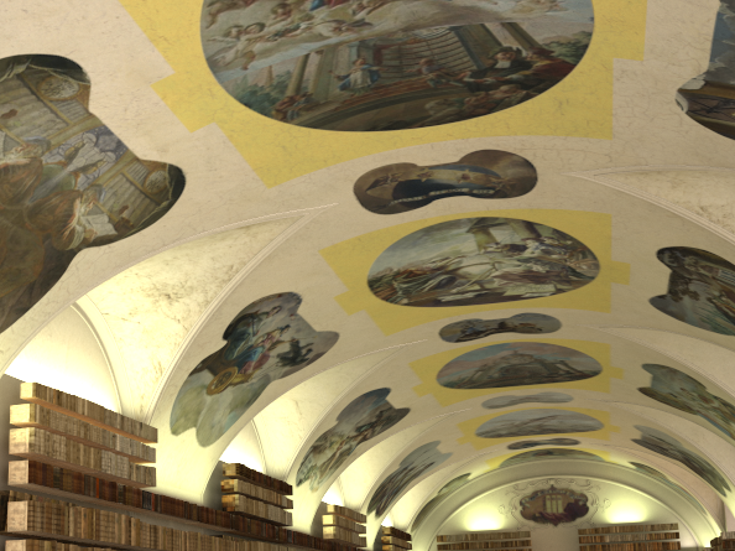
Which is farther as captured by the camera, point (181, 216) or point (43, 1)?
point (181, 216)

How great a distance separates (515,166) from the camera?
47.7ft

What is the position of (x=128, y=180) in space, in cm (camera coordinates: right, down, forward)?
(-272, -108, 1244)

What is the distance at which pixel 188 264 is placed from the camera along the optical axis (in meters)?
15.7

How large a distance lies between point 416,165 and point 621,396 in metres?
15.4

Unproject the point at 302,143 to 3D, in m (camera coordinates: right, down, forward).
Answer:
(-0.78, -1.57, 13.26)

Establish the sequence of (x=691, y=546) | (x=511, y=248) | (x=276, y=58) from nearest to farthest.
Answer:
(x=276, y=58) < (x=511, y=248) < (x=691, y=546)

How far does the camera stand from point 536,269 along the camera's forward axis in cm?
1871

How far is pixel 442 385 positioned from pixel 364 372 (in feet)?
12.7

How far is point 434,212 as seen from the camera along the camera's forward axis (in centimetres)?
1606

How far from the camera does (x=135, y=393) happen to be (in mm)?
17090

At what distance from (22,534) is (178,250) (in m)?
4.45

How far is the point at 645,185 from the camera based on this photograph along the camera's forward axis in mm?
14538

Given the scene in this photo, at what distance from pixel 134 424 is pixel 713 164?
28.4 ft

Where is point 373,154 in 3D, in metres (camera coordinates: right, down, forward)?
(0.06, -1.50, 13.93)

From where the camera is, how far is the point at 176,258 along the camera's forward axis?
1550cm

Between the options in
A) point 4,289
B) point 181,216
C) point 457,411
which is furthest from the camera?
point 457,411

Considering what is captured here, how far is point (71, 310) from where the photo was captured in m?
15.8

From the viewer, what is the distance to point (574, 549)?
1558 inches

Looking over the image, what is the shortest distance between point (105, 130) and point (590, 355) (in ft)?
50.4

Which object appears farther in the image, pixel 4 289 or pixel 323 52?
pixel 4 289

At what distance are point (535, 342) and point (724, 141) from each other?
38.0 feet
